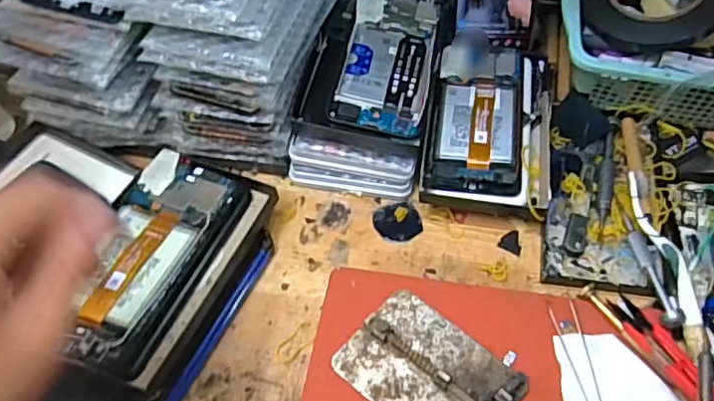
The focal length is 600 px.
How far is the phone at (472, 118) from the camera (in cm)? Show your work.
Edge pixels: (465, 32), (448, 198)
Physical span parallel to the image plane ~ 13.9 cm
Span in pixels = sqrt((465 - 448)**2 + (198 - 32)**2) = 167 px
Distance from the camera = focal length * physical span / span in pixels = 600 * 13.9 / 167 = 49.9 cm
